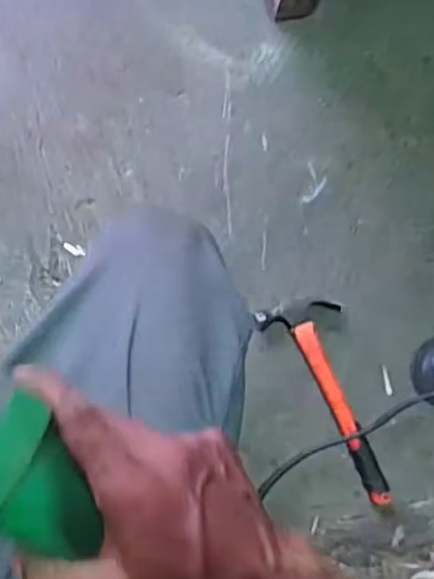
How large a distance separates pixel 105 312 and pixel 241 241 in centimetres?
28.7

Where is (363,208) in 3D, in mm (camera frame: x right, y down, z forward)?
(168, -90, 814)

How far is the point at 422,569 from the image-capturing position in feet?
2.514

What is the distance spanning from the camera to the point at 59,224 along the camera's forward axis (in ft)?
2.449

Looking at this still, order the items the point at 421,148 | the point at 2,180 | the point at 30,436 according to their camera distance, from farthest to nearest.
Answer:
the point at 421,148 > the point at 2,180 > the point at 30,436

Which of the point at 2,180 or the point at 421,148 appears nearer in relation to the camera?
the point at 2,180

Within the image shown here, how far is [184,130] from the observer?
782mm

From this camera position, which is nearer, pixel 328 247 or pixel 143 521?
pixel 143 521

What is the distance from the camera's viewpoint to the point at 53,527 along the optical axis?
11.09 inches

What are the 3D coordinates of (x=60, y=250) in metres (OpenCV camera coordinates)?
(-0.181, -0.043, 0.743)

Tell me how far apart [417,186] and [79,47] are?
0.424 m

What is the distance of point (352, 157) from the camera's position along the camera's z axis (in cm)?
81.7

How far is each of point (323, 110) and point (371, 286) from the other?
8.39 inches

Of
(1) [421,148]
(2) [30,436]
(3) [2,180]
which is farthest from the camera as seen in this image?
(1) [421,148]

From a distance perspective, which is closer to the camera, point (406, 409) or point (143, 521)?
point (143, 521)

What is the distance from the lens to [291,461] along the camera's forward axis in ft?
2.494

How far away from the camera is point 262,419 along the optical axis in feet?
2.514

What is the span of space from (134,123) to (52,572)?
0.589 metres

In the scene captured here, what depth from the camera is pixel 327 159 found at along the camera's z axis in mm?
812

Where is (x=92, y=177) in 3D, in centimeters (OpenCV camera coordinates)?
(-14.4, -12.6, 75.9)

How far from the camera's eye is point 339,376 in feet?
2.592

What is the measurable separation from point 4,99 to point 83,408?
570 millimetres

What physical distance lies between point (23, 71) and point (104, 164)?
0.139 meters
